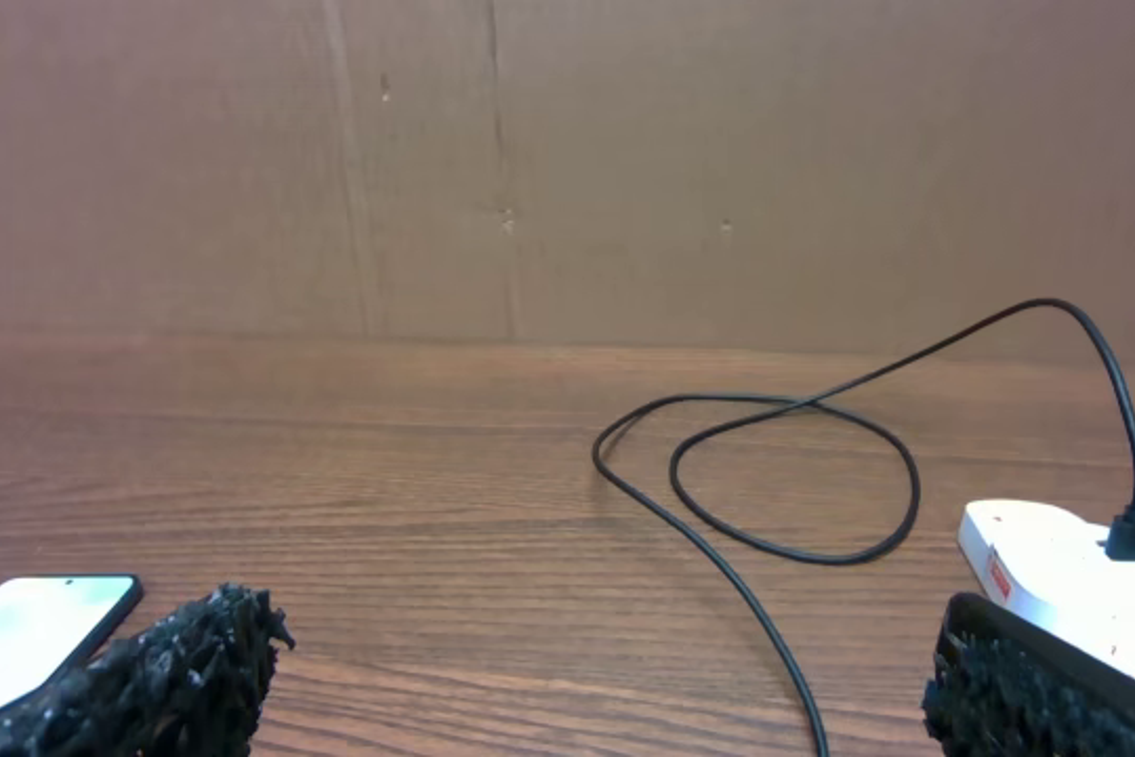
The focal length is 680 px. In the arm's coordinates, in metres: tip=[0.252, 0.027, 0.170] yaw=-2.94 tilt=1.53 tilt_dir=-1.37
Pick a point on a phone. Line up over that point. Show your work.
Phone: pixel (43, 621)
Where the gripper would land: below the picture
Gap right in the picture ≈ -0.279 m
Gap up in the picture ≈ 0.170 m
Picture right, in the arm's axes = (cos(yaw), sin(yaw)) = (cos(-2.94), sin(-2.94)) = (-0.980, -0.200)
Picture up, in the arm's axes = (-sin(yaw), cos(yaw)) = (0.200, -0.980)
Move = gap right · picture right + gap up · picture up = -0.279 · (-0.980, -0.200) + 0.170 · (0.200, -0.980) = (0.307, -0.111) m
Target = tip + move = (0.252, 0.027) + (0.307, -0.111) = (0.559, -0.084) m
Distance to move = √(0.307² + (-0.111)²) = 0.326 m
Lined up to begin with (within 0.02 m)? 0.326 ≥ 0.02, so no
